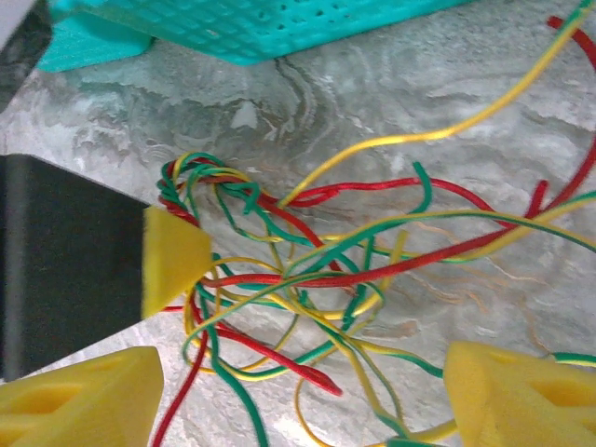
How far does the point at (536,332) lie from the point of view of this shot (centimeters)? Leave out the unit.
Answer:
12.1
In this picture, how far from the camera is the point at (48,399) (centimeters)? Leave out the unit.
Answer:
7.3
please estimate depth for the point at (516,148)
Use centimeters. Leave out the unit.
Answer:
13.6
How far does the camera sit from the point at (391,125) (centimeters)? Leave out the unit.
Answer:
16.6
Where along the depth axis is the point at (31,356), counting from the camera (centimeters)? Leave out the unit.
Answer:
9.1
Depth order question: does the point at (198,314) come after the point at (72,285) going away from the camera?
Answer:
Yep
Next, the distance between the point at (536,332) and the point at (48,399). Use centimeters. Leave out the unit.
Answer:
13.9
